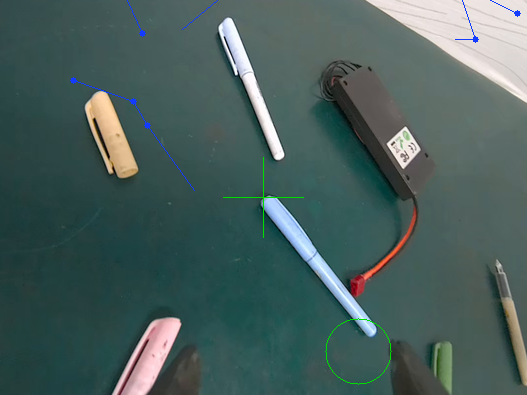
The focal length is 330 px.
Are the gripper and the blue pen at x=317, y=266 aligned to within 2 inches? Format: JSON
{"answer": false}
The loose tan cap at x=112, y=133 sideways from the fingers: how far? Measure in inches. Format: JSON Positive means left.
{"left_in": 4.6}
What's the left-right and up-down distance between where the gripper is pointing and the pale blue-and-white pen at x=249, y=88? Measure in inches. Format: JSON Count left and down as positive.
{"left_in": 1.4, "down_in": -0.7}
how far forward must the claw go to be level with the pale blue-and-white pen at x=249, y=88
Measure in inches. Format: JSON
{"answer_in": 9.6}
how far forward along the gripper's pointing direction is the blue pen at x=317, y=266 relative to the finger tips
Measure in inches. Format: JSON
{"answer_in": 5.8}
